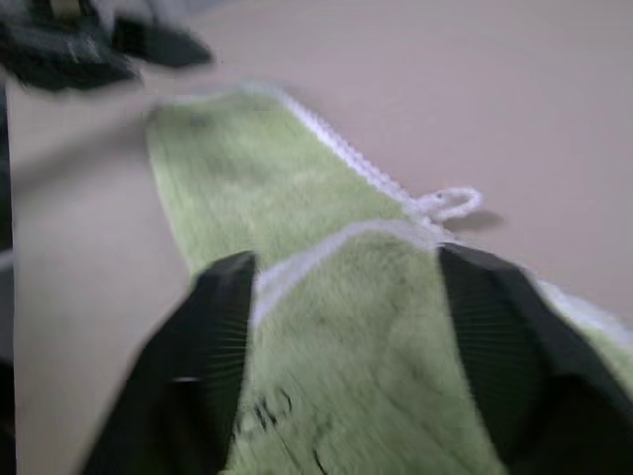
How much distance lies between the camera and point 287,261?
0.588ft

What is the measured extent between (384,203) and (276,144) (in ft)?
0.321

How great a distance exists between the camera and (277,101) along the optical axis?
0.311 m

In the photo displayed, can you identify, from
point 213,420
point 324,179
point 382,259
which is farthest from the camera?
point 324,179

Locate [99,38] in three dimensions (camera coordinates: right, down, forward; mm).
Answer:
(-123, -115, 224)

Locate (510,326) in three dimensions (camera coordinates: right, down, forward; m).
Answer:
(0.035, 0.016, 0.069)

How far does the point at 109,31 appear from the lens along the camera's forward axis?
23.5 centimetres

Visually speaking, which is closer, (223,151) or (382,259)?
(382,259)

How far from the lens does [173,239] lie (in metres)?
0.224

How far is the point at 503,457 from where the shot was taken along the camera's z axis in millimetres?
71

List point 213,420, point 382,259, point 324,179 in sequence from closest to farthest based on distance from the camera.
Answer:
point 213,420
point 382,259
point 324,179

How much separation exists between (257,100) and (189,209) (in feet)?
0.414

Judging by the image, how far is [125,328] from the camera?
0.607ft

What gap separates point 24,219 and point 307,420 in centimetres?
26.5

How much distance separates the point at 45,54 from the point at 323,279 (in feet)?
0.618

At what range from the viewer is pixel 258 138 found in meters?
0.273

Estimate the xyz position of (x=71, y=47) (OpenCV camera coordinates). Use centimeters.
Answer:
(-12.8, -10.2, 20.7)

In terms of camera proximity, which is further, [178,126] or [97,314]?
[178,126]

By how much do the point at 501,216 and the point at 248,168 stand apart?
14.9 cm

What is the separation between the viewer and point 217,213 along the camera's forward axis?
0.741 ft

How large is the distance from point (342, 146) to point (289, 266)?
0.360 ft

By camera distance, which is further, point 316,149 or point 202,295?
point 316,149

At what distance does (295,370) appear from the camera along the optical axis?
0.138 m
